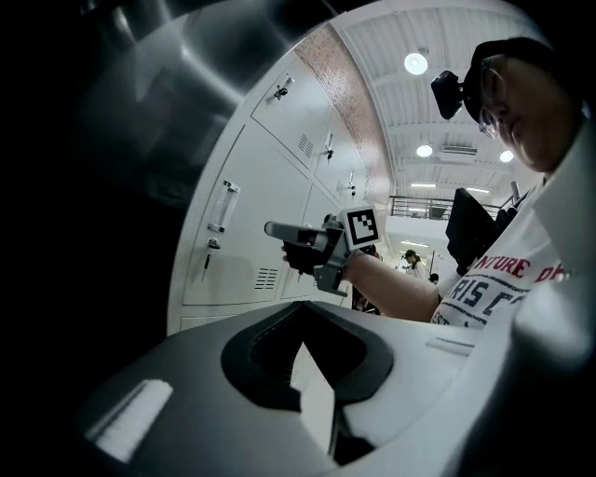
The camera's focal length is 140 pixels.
(1) camera-to-surface at (295, 172) minus camera-to-surface at (178, 287) in inches? Leave out the unit.
Solution: 8.1
(2) How far does the surface at (267, 232) lie from the point of view of this shot in inches? Leave out the unit.
Solution: 9.3
(3) How much distance separates the camera from the surface at (301, 223) in inches? Leave out the unit.
Solution: 18.5
